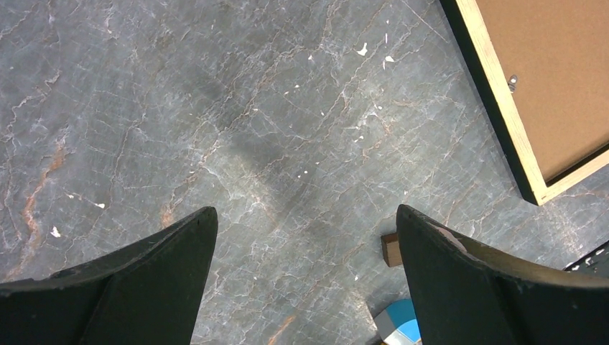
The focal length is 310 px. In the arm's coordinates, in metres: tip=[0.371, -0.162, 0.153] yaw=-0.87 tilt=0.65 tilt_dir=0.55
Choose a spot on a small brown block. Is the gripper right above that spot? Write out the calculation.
Small brown block: pixel (390, 244)
Where the gripper would land: (288, 156)
Offset right in the image ≈ 0.101 m
Offset up in the image ≈ -0.090 m
Image right, in the arm's axes = (cos(yaw), sin(yaw)) = (cos(-0.87), sin(-0.87)) = (0.645, -0.764)
Image up, in the arm's axes = (-sin(yaw), cos(yaw)) = (0.764, 0.645)
Move = offset right · image right + offset up · image up = 0.101 · (0.645, -0.764) + (-0.090) · (0.764, 0.645) = (-0.004, -0.135) m
New position = tip + move = (0.371, -0.162) + (-0.004, -0.135) = (0.367, -0.297) m
Length of the move = √((-0.004)² + (-0.135)²) = 0.135 m
Lined up (within 0.02 m)? 0.135 ≥ 0.02, so no
